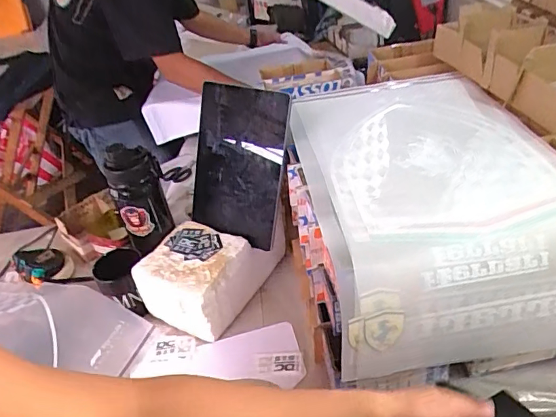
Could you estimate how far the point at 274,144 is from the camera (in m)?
0.747

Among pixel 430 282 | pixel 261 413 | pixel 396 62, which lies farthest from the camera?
pixel 396 62

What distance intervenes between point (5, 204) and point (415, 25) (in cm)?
186.0

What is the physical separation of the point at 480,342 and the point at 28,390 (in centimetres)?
48.5

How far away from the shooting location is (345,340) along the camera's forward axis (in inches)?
20.95

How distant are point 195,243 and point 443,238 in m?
0.401

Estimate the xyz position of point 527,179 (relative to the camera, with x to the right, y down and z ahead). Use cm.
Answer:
(30.9, -3.6, 56.3)

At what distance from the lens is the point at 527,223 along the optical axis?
0.524 m

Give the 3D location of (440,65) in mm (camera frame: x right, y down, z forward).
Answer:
(308, -270, 868)

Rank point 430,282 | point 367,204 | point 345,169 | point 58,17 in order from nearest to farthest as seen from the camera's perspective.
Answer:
1. point 430,282
2. point 367,204
3. point 345,169
4. point 58,17

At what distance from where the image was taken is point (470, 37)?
820 millimetres

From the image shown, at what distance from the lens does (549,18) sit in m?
0.782

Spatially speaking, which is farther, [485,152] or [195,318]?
[195,318]

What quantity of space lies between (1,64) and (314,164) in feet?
5.853

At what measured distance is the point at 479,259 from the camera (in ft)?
1.685

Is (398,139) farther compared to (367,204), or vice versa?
(398,139)

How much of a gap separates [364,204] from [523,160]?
224 mm

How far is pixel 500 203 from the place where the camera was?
538 mm

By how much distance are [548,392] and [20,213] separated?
2.156m

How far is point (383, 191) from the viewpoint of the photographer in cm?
60.3

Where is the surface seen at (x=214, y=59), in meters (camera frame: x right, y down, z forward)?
(-0.202, -0.474, 1.495)

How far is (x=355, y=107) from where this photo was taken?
2.702 ft
